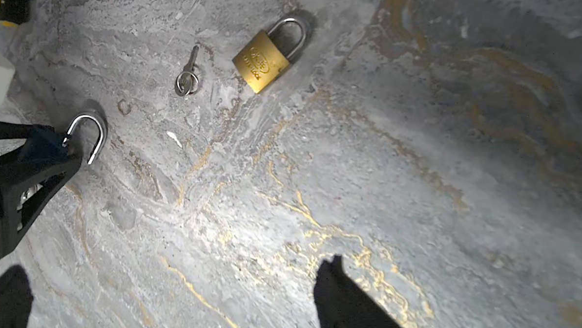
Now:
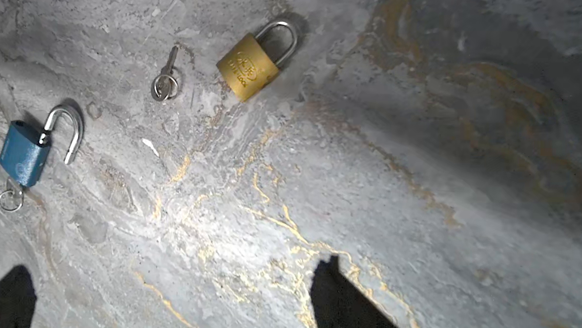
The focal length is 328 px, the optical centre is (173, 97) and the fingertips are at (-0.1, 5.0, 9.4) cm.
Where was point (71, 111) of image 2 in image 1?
[93, 115]
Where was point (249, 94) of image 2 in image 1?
[262, 86]
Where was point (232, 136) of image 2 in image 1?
[248, 126]
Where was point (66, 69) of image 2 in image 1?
[100, 70]
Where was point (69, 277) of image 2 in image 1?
[102, 261]
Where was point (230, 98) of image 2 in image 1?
[246, 91]
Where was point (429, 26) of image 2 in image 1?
[432, 16]
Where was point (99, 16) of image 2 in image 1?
[129, 21]
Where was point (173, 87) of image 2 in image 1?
[194, 83]
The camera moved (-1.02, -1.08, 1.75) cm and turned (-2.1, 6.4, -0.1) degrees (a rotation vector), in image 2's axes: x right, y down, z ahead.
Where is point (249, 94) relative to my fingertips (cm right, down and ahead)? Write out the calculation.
In image 1: (262, 86)
Lens distortion: small
Corrected for the turn = (262, 86) rotated by (2.1, -6.4, 0.1) degrees = (224, 74)
Disparity in x = 224 - 249 = -25 px
Pixels from centre = 224 - 173 = 51 px
Depth = (focal length * move right - pixels from centre * move ahead) / disparity = (328 * (-1.02) - 51 * 1.75) / (-25) = (-334.56 - 89.25) / (-25) = -423.81 / (-25) = 17.0 cm
Right of the camera = (x - centre x) * depth / focal length = (249 - 173) * 17.0 / 328 = 3.9 cm
Down from the camera = (y - centre y) * depth / focal length = (94 - 97) * 17.0 / 328 = -0.2 cm
From the fingertips = (right, down, depth) - fingertips = (3.9, -0.2, 17.0) - (-0.1, 5.0, 9.4) = (4.0, -5.2, 7.6) cm
Would the fingertips close on that exact spot? no
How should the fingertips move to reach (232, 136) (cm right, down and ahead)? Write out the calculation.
In image 1: (248, 126)
Lens distortion: small
Corrected for the turn = (248, 126) rotated by (2.1, -6.4, 0.1) degrees = (210, 114)
Disparity in x = 210 - 232 = -22 px
Pixels from centre = 210 - 173 = 37 px
Depth = (focal length * move right - pixels from centre * move ahead) / disparity = (328 * (-1.02) - 37 * 1.75) / (-22) = (-334.56 - 64.75) / (-22) = -399.31 / (-22) = 18.2 cm
Right of the camera ~ 3.3 cm
Down from the camera ~ 2.0 cm
From the fingertips = (right, down, depth) - fingertips = (3.3, 2.0, 18.2) - (-0.1, 5.0, 9.4) = (3.4, -3.0, 8.8) cm
Would the fingertips close on that exact spot? no
